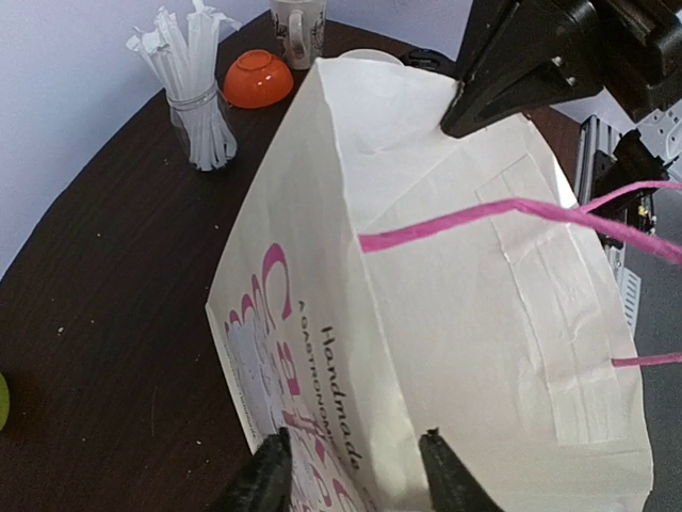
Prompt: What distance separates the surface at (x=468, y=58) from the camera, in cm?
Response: Maybe 12.3 centimeters.

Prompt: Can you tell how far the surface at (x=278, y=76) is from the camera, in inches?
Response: Estimated at 19.4 inches.

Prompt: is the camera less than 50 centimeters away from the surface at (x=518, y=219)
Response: yes

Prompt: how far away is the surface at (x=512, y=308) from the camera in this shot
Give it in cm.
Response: Maybe 19.0 centimeters.

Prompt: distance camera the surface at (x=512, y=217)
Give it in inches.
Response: I'd say 7.4 inches.

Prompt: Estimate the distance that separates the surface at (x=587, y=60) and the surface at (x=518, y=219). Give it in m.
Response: Roughly 0.101 meters.

